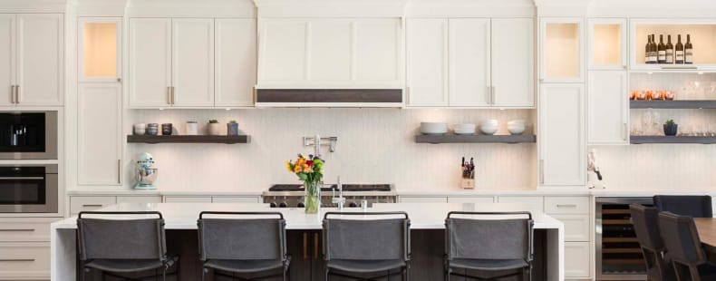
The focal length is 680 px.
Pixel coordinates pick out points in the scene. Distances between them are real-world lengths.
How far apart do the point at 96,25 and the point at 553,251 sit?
16.5 ft

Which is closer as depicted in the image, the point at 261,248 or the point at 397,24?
the point at 261,248

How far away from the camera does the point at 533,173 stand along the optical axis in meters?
6.76

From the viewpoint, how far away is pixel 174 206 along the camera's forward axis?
16.4ft

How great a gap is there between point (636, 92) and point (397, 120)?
93.9 inches

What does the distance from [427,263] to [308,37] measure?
2.90 metres

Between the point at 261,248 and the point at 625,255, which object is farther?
the point at 625,255

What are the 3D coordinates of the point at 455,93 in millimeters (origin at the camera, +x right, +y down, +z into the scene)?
(947, -453, 6578)

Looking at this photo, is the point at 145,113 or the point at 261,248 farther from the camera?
the point at 145,113

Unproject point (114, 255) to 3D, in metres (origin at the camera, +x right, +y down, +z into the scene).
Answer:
(-1.44, 0.68, 4.02)

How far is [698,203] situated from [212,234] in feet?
12.9

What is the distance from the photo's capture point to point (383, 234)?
3945 mm

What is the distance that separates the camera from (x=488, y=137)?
665 centimetres

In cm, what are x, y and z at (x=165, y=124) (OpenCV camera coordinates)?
(-192, -16, 676)

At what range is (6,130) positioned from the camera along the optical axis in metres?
6.36

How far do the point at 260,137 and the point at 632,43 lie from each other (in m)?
3.78

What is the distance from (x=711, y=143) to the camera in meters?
6.55

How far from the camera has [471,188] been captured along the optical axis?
22.0 feet

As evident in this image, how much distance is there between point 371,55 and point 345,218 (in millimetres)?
2695

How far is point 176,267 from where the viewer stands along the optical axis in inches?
175

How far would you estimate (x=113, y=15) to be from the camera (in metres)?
6.57
